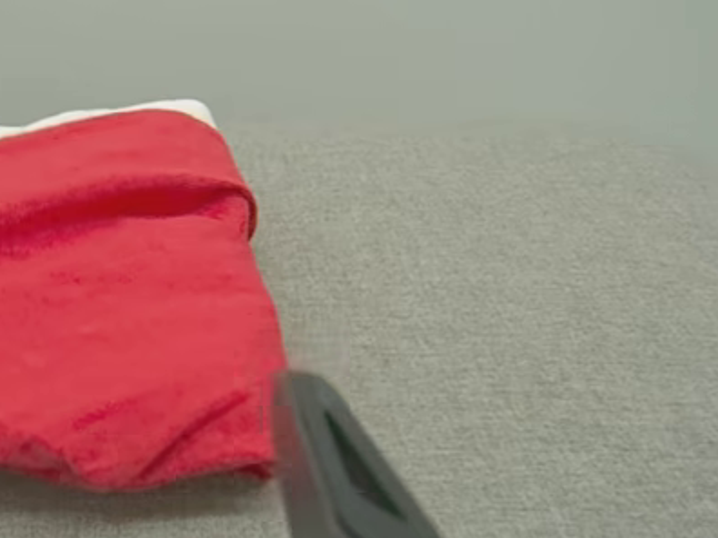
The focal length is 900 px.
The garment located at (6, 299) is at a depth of 0.24 m.
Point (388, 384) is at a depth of 0.28 m.
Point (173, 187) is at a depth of 0.29 m.
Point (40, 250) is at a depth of 0.26 m.
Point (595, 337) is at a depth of 0.32 m.
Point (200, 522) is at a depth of 0.22 m.
